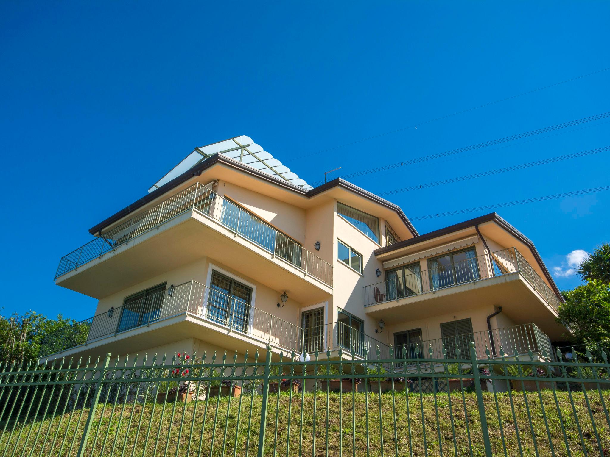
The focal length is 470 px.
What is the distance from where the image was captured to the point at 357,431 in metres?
8.90

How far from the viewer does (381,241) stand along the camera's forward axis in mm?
23250

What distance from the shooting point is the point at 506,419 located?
347 inches

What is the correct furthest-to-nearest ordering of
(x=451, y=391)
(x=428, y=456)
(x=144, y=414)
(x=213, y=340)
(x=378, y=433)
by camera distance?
1. (x=213, y=340)
2. (x=451, y=391)
3. (x=144, y=414)
4. (x=378, y=433)
5. (x=428, y=456)

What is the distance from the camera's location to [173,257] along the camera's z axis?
17.3 m

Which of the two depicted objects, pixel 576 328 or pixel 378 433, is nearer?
pixel 378 433

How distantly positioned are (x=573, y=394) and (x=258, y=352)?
9.98m

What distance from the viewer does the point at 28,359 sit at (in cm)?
2630

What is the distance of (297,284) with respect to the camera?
18297 millimetres

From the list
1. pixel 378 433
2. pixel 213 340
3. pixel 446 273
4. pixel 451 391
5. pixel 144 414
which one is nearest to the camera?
pixel 378 433

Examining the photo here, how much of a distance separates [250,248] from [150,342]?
16.3 ft

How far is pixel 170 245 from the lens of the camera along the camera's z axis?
650 inches

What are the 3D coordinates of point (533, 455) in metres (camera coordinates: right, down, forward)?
(3.55, 3.53, 7.39)

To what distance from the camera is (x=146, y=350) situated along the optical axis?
17531 millimetres

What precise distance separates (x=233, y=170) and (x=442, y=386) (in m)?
10.5

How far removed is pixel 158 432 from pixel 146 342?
1219 cm

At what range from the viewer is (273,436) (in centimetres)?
863

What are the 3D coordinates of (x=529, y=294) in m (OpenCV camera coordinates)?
(8.04, 2.39, 17.03)

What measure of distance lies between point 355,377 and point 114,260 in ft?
47.5

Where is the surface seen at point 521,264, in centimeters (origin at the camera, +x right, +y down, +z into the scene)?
(842, 141, 1844)

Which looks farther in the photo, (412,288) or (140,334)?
(412,288)

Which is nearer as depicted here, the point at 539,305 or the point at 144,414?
the point at 144,414

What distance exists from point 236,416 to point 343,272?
34.3 ft
